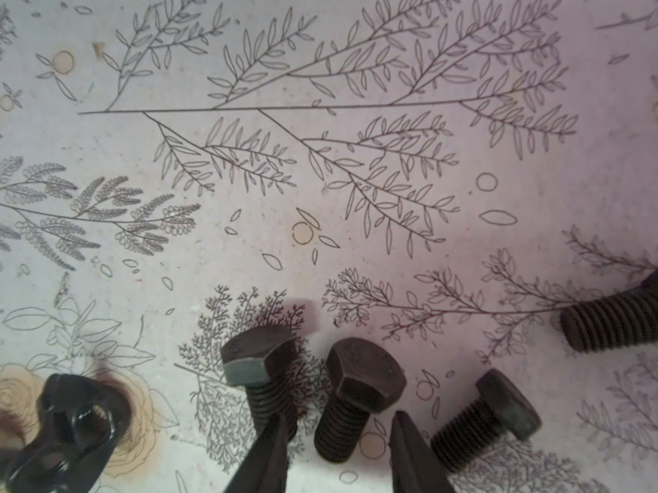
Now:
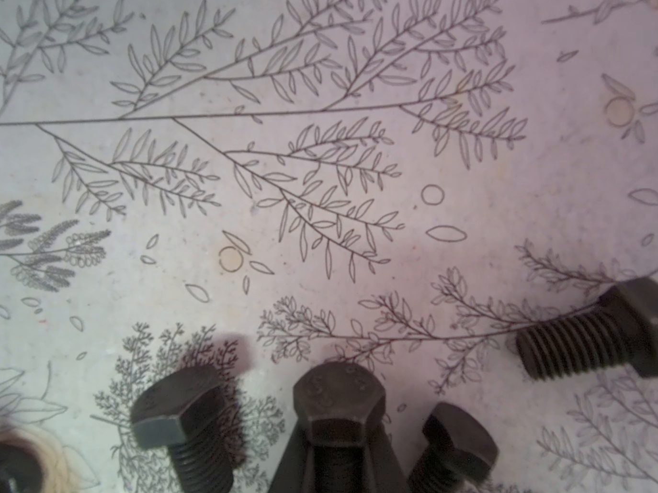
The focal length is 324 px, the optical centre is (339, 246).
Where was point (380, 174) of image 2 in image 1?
[439, 162]
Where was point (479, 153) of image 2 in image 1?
[531, 145]
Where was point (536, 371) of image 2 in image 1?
[580, 343]
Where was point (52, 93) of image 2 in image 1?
[158, 86]
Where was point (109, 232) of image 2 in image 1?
[199, 206]
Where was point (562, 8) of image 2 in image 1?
[615, 15]
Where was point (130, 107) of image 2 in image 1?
[223, 99]
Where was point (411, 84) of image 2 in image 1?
[471, 83]
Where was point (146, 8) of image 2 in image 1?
[241, 15]
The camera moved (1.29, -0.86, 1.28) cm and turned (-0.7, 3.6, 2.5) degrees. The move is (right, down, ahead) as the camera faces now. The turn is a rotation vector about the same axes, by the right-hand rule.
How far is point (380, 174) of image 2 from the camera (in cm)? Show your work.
In image 1: (439, 162)
Lens distortion: small
Corrected for the turn = (439, 162) rotated by (0.7, -3.6, -2.5) degrees = (414, 155)
Shift in x = 414 - 380 = 34 px
Pixels from centre = 414 - 339 = 75 px
Depth = (focal length * move right - pixels from centre * move ahead) / shift = (324 * 1.29 - 75 * 1.28) / 34 = (417.96 - 96) / 34 = 321.96 / 34 = 9.5 cm
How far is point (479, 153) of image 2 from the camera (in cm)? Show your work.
In image 1: (531, 145)
Lens distortion: small
Corrected for the turn = (531, 145) rotated by (0.7, -3.6, -2.5) degrees = (501, 137)
Shift in x = 501 - 479 = 22 px
Pixels from centre = 501 - 339 = 162 px
Depth = (focal length * move right - pixels from centre * move ahead) / shift = (324 * 1.29 - 162 * 1.28) / 22 = (417.96 - 207.36) / 22 = 210.6 / 22 = 9.6 cm
